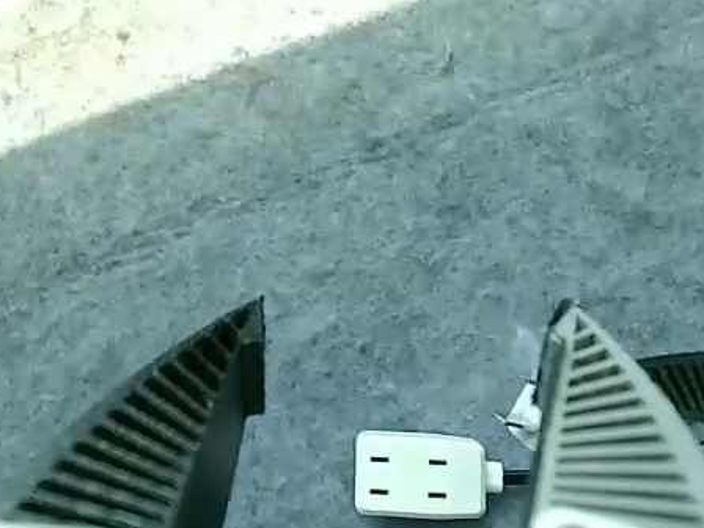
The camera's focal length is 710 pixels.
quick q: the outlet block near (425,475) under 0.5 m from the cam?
yep
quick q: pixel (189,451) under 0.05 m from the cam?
nope
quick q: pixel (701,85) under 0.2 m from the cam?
nope
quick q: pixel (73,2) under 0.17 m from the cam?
nope
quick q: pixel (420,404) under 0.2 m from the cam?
nope
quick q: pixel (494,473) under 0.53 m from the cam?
yep
